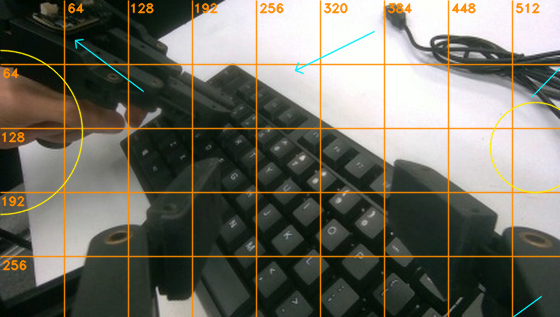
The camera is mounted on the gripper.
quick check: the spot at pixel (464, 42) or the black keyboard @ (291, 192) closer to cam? The black keyboard @ (291, 192).
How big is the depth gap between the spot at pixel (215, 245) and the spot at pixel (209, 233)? 76 mm.
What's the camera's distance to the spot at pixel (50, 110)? 173 mm.
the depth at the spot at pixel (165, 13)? 438 mm.
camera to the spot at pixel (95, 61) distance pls 158 mm.
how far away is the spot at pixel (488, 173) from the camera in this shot 170 mm.
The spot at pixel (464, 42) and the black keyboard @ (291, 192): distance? 194 mm.
